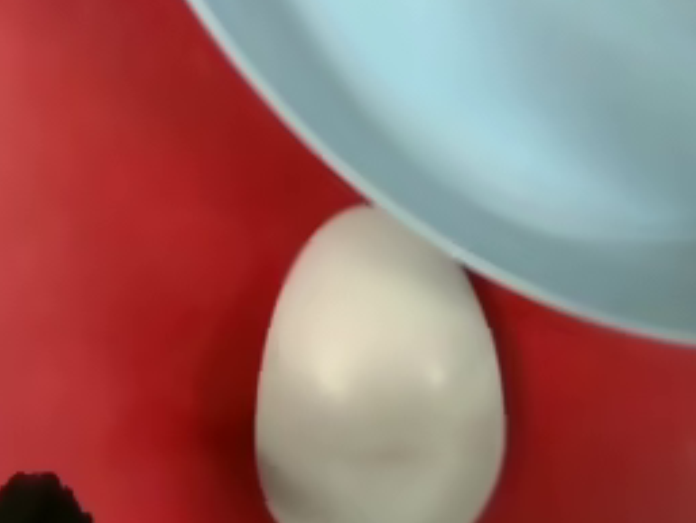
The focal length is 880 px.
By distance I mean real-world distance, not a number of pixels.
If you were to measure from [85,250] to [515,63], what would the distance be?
0.064 metres

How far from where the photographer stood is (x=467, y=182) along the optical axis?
0.120 metres

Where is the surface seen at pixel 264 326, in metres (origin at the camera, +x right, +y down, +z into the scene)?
(-0.011, 0.009, 0.126)

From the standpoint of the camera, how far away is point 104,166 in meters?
0.121

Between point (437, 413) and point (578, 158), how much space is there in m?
0.042

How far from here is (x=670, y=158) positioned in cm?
12.5

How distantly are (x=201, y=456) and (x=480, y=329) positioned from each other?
0.043 meters

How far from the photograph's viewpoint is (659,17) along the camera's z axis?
12.3 cm

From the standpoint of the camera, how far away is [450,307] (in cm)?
12.5

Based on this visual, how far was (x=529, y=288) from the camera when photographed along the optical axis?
108mm

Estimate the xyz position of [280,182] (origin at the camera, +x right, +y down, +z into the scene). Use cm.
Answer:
(-0.9, -1.1, 12.3)

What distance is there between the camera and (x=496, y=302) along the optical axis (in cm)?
12.9

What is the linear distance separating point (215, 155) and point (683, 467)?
0.087 metres

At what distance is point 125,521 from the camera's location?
0.424ft

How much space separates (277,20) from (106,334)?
0.048 meters

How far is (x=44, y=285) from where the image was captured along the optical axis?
0.123m

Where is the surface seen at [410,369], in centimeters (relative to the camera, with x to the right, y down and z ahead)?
(0.9, 1.5, 12.4)

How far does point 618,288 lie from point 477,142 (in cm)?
2.8
